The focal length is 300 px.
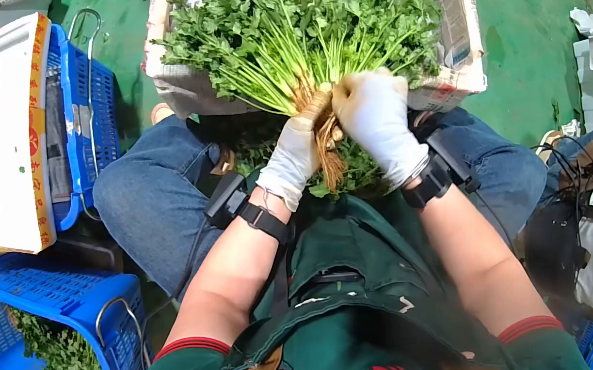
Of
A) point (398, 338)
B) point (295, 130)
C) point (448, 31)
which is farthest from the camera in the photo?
point (448, 31)

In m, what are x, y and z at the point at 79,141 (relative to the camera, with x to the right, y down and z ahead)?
(-0.401, -0.080, 0.444)

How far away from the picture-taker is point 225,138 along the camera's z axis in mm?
720

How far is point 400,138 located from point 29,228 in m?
0.603

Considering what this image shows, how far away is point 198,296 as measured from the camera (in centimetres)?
30.2

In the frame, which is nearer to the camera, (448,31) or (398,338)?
(398,338)

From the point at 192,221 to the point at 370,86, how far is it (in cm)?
26.4

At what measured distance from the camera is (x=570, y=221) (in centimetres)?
43.8

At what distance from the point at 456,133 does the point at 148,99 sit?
30.33 inches

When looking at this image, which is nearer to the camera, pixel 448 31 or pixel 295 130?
pixel 295 130

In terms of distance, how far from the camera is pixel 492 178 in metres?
0.404

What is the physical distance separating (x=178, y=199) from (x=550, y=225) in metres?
0.749

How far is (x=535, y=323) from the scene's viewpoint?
17.0 centimetres

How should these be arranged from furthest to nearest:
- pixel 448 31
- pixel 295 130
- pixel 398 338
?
pixel 448 31, pixel 295 130, pixel 398 338

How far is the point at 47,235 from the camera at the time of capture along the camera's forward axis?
0.399 m

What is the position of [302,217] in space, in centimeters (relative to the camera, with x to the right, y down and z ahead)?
(1.1, 5.6, 51.5)

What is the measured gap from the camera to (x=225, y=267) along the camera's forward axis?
1.080 ft

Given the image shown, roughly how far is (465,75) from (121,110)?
2.761 ft

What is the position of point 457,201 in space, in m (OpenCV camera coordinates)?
(0.177, 0.019, 0.294)

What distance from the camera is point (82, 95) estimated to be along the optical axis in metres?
0.503

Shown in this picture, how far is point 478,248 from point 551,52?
1.025m

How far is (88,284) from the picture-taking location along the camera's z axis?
20.92 inches
